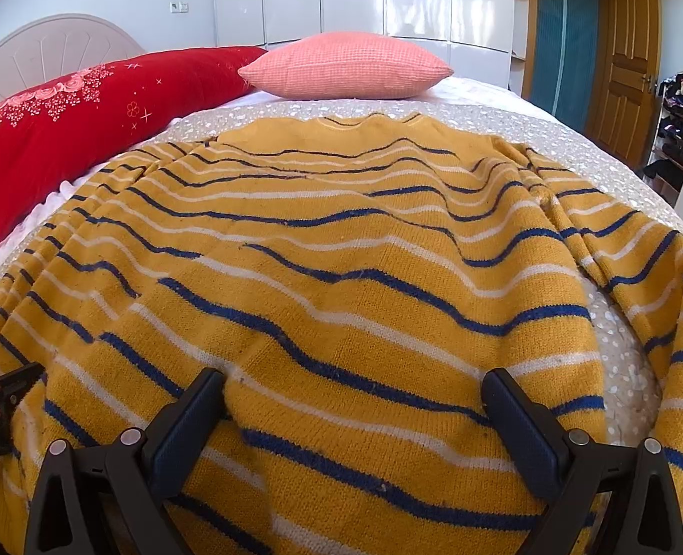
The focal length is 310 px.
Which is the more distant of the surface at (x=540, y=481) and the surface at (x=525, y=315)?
The surface at (x=525, y=315)

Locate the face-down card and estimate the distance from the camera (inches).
Not in the image

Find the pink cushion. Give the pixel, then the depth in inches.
(x=345, y=65), 19.1 inches

